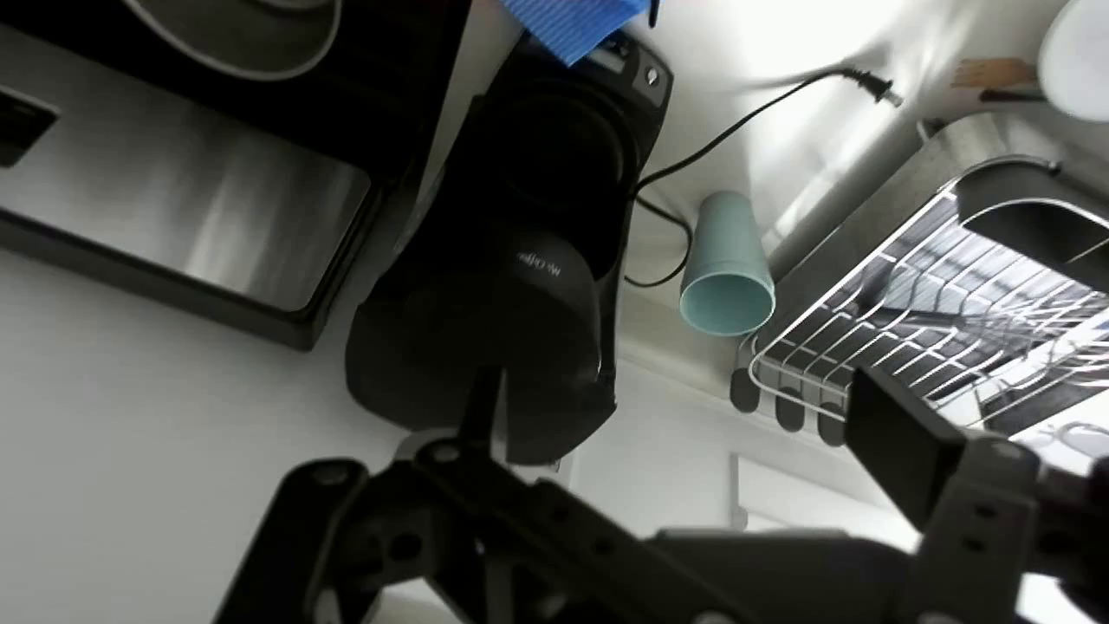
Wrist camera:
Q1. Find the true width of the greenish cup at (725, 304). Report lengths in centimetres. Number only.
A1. 7.7

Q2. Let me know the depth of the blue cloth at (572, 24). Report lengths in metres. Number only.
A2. 0.535

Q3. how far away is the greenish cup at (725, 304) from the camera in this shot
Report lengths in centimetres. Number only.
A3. 63.5

